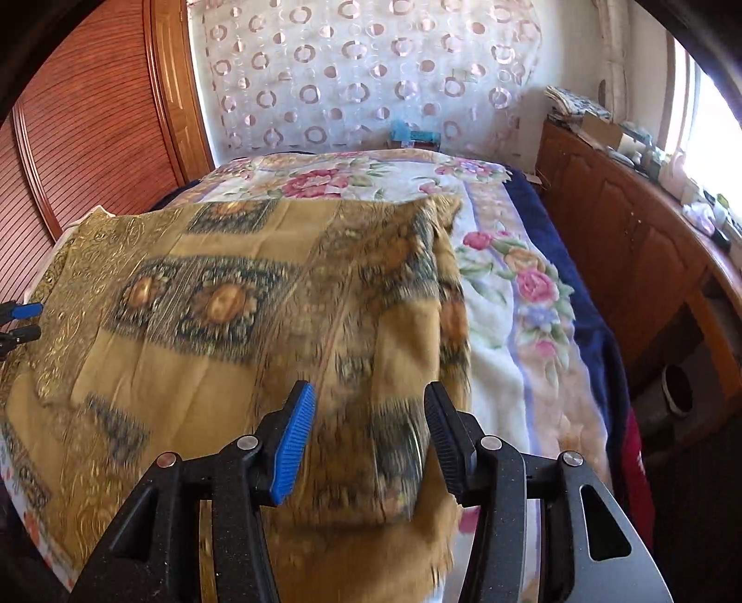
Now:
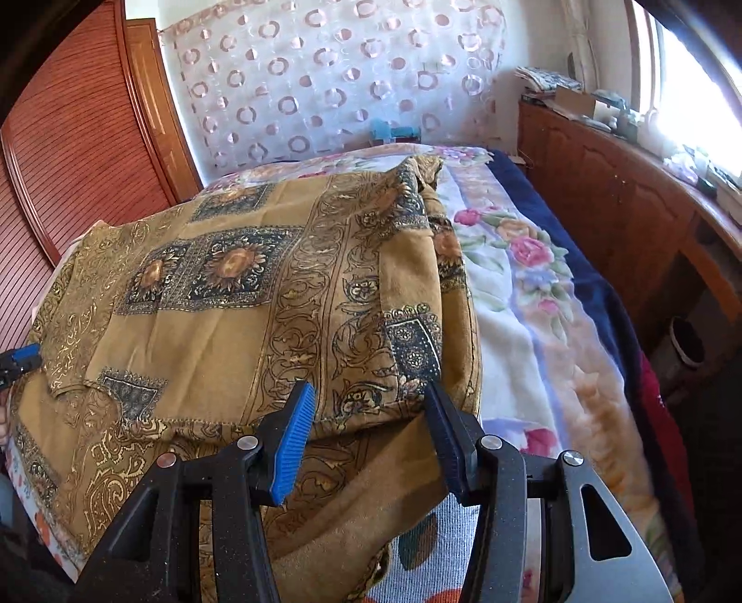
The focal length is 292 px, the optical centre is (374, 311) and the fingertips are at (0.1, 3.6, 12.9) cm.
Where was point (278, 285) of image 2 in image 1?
[267, 345]
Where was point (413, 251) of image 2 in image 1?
[416, 332]
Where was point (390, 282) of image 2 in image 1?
[385, 367]
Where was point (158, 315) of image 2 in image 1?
[144, 346]
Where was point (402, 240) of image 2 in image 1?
[406, 316]
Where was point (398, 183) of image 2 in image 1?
[411, 235]
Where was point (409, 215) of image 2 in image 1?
[417, 282]
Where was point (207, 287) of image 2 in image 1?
[194, 327]
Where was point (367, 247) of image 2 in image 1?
[366, 313]
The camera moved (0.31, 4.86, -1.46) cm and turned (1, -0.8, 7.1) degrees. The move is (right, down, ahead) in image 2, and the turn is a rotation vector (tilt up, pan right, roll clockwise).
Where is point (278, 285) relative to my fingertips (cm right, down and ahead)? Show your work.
Same point in image 1: (267, 345)
Lens distortion: small
Corrected for the turn = (267, 345) rotated by (-1, 0.8, -7.1) degrees = (277, 363)
Parallax in y = 363 - 285 = 78 px
Pixels from centre = 363 - 311 = 52 px
Depth = (focal length * move down - pixels from centre * move ahead) / parallax = (292 * 4.86 - 52 * (-1.46)) / 78 = (1419.12 - (-75.92)) / 78 = 1495.04 / 78 = 19.2 cm
Right of the camera: about -6.6 cm
Down from the camera: about -1.8 cm
From the fingertips = (right, down, depth) - fingertips = (-6.6, -1.8, 19.2) - (0.1, 3.6, 12.9) = (-6.7, -5.4, 6.3) cm
Would the fingertips close on that exact spot? no
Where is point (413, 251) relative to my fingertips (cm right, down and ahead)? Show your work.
Same point in image 1: (416, 332)
Lens distortion: small
Corrected for the turn = (416, 332) rotated by (-1, 0.8, -7.1) degrees = (423, 332)
Parallax in y = 332 - 251 = 81 px
Pixels from centre = 332 - 311 = 21 px
Depth = (focal length * move down - pixels from centre * move ahead) / parallax = (292 * 4.86 - 21 * (-1.46)) / 81 = (1419.12 - (-30.66)) / 81 = 1449.78 / 81 = 17.9 cm
Right of the camera: about 2.5 cm
Down from the camera: about -3.8 cm
From the fingertips = (right, down, depth) - fingertips = (2.5, -3.8, 17.9) - (0.1, 3.6, 12.9) = (2.4, -7.4, 5.0) cm
Would the fingertips close on that exact spot? no
